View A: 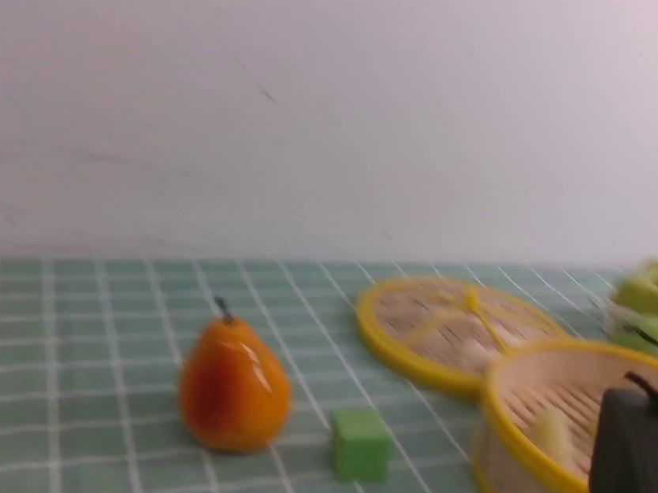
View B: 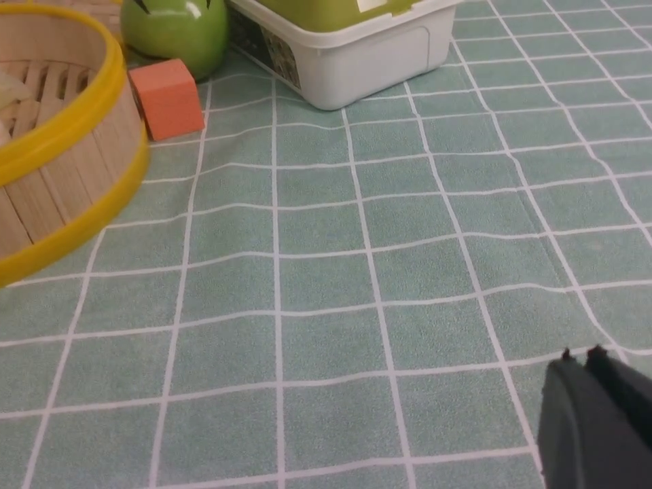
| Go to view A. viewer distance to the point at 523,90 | 0.85 meters |
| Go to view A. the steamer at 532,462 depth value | 0.45 meters |
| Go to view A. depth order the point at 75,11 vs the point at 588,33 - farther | the point at 588,33 |
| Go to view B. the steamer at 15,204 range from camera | 0.30 meters |
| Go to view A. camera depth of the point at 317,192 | 0.84 meters |
